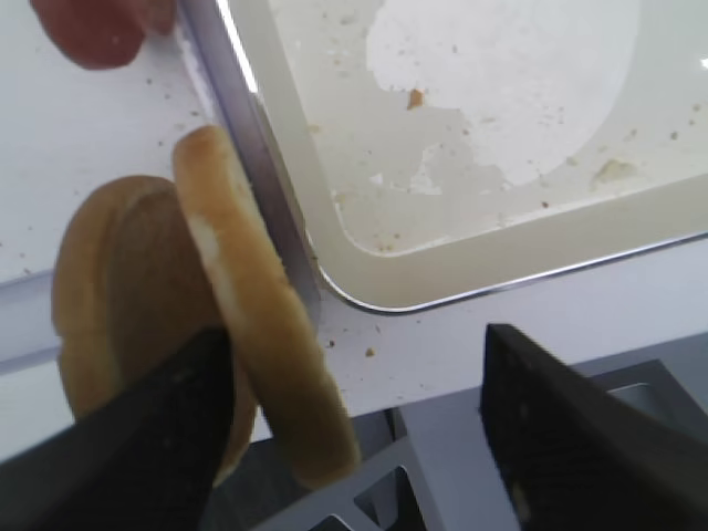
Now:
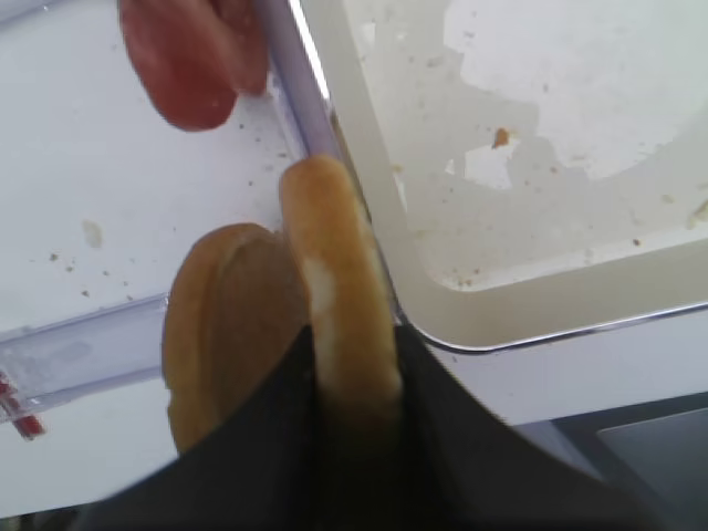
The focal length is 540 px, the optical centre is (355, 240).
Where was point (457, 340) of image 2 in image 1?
[380, 302]
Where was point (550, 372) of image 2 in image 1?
[469, 339]
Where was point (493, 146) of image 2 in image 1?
[408, 107]
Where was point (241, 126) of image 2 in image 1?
[149, 81]
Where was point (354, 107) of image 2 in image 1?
[269, 62]
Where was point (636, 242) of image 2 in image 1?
[545, 205]
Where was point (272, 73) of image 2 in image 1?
[182, 25]
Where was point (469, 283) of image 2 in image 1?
[390, 248]
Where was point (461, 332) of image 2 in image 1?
[381, 294]
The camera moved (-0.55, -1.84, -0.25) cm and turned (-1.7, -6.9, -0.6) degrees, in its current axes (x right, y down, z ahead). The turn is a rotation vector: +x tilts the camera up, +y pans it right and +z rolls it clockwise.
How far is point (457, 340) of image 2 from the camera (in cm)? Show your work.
Match in image 1: (380, 302)
Lens distortion: small
With the camera's turn undone = (380, 302) rotated by (1.7, 6.9, 0.6) degrees = (445, 287)
Disparity in y = 287 − 340 = -53 px
Pixels from centre = 287 − 240 = 47 px
Depth = (focal length × move down − pixels from centre × move ahead) / disparity = (540 × (-1.84) − 47 × (-0.25)) / (-53) = (-993.6 − (-11.75)) / (-53) = -981.85 / (-53) = 18.5 cm
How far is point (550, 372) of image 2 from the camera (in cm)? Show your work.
Match in image 1: (469, 339)
Lens distortion: small
With the camera's turn undone = (469, 339) rotated by (1.7, 6.9, 0.6) degrees = (537, 327)
Disparity in y = 327 − 372 = -45 px
Pixels from centre = 327 − 240 = 87 px
Depth = (focal length × move down − pixels from centre × move ahead) / disparity = (540 × (-1.84) − 87 × (-0.25)) / (-45) = (-993.6 − (-21.75)) / (-45) = -971.85 / (-45) = 21.6 cm
